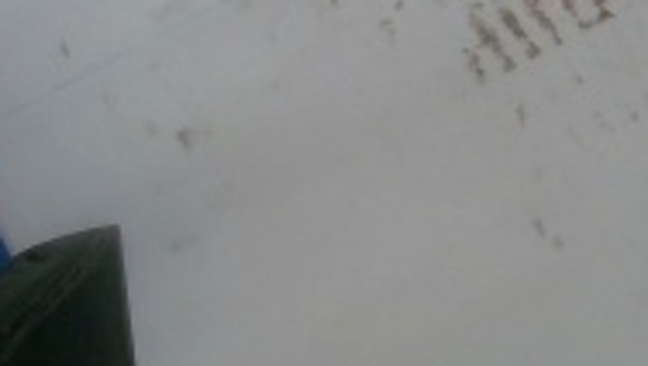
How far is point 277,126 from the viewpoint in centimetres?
29.7

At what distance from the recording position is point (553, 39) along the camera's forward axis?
0.968 ft

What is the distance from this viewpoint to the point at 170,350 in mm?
296

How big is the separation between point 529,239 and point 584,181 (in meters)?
0.032

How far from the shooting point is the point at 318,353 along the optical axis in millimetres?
295

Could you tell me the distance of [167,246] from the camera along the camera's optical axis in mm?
297

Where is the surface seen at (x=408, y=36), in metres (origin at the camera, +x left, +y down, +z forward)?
(-0.034, -0.058, 0.296)

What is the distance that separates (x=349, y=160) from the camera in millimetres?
296

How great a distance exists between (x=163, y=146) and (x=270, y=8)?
0.068m

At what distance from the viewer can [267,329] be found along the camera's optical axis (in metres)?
0.296

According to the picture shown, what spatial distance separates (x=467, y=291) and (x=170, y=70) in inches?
5.74

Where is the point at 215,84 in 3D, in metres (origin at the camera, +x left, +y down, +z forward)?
(0.042, -0.038, 0.297)

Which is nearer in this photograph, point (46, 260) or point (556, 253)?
point (46, 260)

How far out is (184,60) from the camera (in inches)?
11.72

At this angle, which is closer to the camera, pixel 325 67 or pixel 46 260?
pixel 46 260

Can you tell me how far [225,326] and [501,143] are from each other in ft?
0.430

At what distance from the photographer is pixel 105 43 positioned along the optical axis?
0.980ft

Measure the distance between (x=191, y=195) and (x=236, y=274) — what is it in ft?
0.118

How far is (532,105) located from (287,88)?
9.7cm

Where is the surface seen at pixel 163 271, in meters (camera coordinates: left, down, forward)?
(0.063, 0.035, 0.297)

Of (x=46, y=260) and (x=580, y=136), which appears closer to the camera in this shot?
(x=46, y=260)
